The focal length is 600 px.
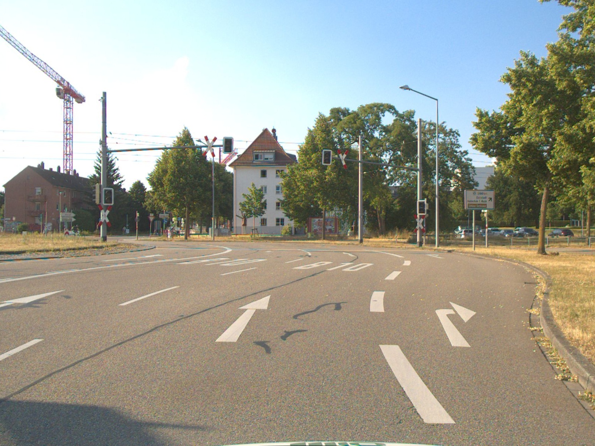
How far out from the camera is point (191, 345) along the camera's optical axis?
24.7ft

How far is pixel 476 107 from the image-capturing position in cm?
2966

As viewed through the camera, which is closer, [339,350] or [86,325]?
[339,350]

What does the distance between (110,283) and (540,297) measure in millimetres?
9820

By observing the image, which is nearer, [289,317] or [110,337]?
[110,337]

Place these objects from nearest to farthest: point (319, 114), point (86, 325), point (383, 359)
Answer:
point (383, 359)
point (86, 325)
point (319, 114)

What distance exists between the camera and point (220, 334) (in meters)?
8.32

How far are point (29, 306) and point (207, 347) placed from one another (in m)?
4.84

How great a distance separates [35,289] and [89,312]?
153 inches

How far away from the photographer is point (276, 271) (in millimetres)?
18417

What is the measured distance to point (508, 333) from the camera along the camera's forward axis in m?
8.67

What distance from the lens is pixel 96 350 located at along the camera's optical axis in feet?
23.6

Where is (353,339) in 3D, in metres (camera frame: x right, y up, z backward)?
(0.74, -1.48, -8.00)

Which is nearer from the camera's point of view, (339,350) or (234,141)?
(339,350)

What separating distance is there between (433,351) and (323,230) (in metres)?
49.6

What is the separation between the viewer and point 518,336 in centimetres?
846

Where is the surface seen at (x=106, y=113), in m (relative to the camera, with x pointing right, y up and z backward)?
(-11.44, 6.26, -36.06)

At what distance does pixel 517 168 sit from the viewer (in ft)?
96.7

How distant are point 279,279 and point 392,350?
880 cm

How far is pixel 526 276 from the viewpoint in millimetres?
17939

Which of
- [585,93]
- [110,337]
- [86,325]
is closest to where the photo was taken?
[110,337]

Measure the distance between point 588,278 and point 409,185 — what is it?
174 feet

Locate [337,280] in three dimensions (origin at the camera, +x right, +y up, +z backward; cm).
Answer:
(105, -146, -1592)
